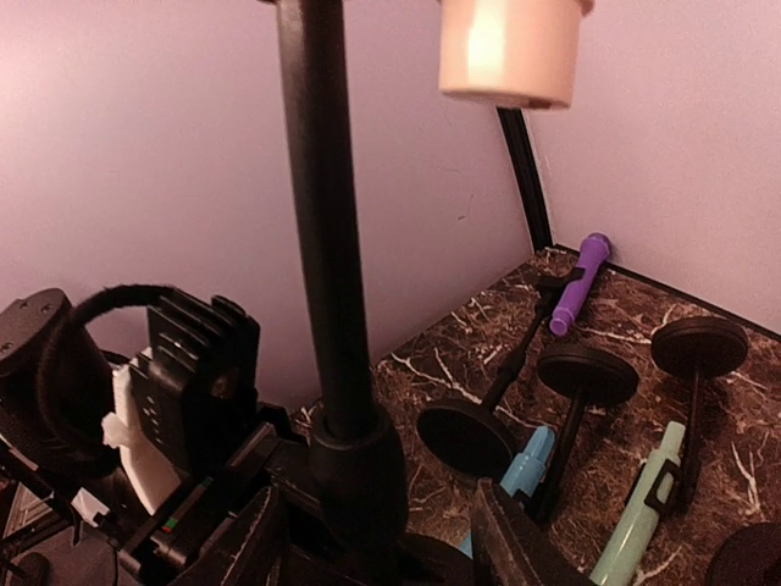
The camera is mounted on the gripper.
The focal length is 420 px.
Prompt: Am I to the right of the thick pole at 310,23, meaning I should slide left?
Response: Yes.

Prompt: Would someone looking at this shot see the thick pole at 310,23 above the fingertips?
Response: Yes.

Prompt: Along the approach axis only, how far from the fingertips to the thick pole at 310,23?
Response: 0.3 inches.

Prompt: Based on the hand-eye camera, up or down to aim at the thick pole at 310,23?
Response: Up.

